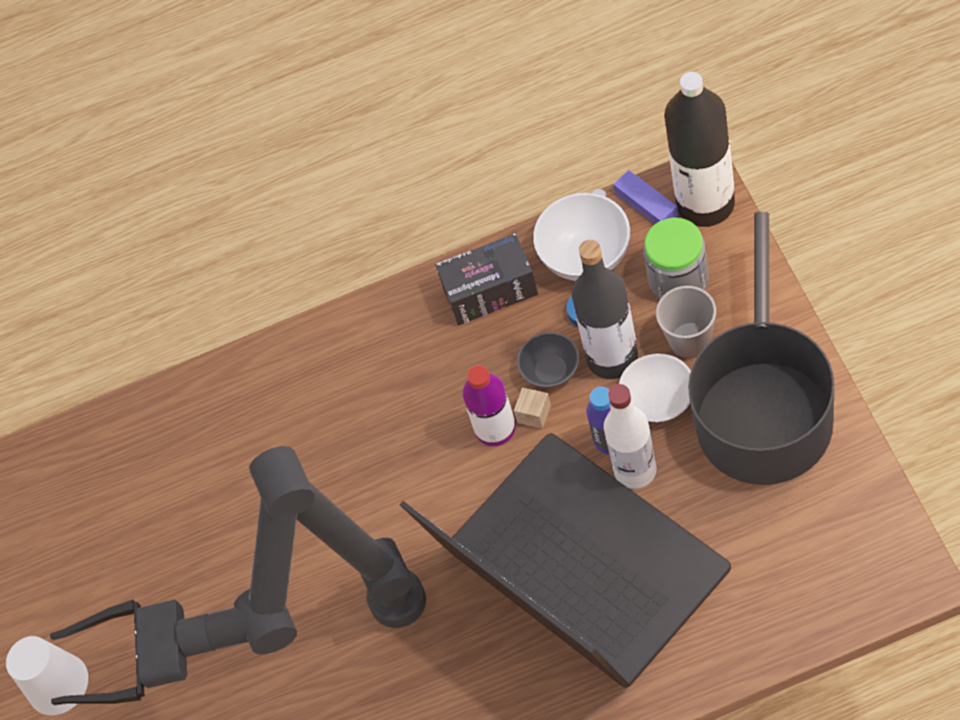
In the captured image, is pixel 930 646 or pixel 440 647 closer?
pixel 440 647

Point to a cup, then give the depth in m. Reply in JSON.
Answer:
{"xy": [687, 319], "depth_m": 3.258}

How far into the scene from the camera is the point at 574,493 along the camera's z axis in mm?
3152

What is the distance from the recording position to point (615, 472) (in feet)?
10.311

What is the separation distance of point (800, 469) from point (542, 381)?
0.402 meters

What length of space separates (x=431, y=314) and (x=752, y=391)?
498mm

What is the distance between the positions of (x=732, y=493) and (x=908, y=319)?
35.57 inches

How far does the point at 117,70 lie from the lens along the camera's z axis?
14.553 feet

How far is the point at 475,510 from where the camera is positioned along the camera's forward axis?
10.420 ft

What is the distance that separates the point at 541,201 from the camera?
4134 mm

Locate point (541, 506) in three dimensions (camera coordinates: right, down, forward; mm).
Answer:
(87, 206, 3149)

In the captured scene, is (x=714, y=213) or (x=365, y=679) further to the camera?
(x=714, y=213)

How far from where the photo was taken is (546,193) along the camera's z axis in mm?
4141

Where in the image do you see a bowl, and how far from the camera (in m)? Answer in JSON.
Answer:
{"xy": [577, 227], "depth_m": 3.365}

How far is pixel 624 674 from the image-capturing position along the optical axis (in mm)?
3011

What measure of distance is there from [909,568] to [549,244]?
73.1 cm

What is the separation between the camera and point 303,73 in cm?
436.1

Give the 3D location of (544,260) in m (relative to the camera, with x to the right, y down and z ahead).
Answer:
(0.095, -0.146, 3.288)

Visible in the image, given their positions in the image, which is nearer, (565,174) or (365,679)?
(365,679)
